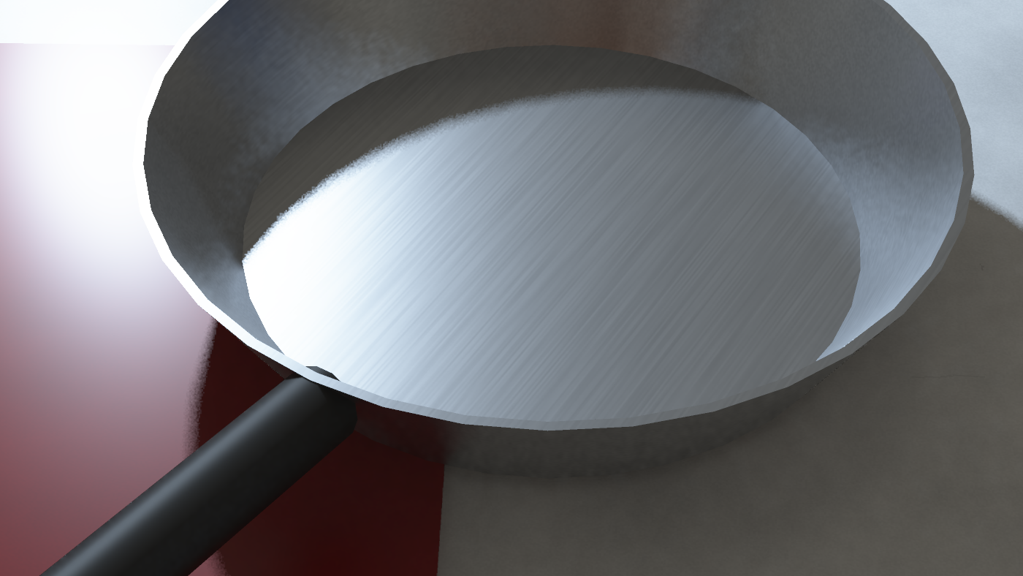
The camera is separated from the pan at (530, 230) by sixty-one centimetres.
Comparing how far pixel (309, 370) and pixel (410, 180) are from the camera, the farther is pixel (410, 180).
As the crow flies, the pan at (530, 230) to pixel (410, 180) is four centimetres.
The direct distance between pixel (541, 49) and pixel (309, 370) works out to twenty centimetres.
